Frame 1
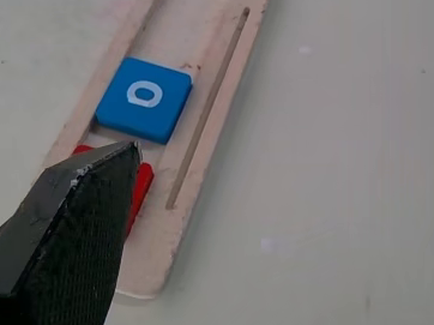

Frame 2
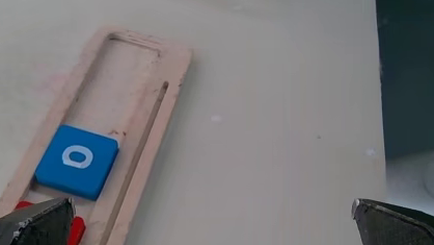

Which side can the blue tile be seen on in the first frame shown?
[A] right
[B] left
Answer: B
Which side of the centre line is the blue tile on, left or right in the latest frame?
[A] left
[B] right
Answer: A
